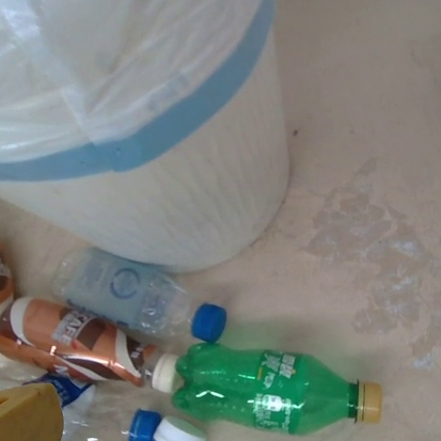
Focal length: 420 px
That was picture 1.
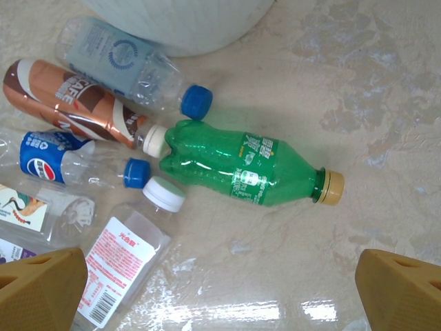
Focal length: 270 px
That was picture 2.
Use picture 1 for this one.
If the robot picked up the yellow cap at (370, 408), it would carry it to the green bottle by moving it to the left in the frame.
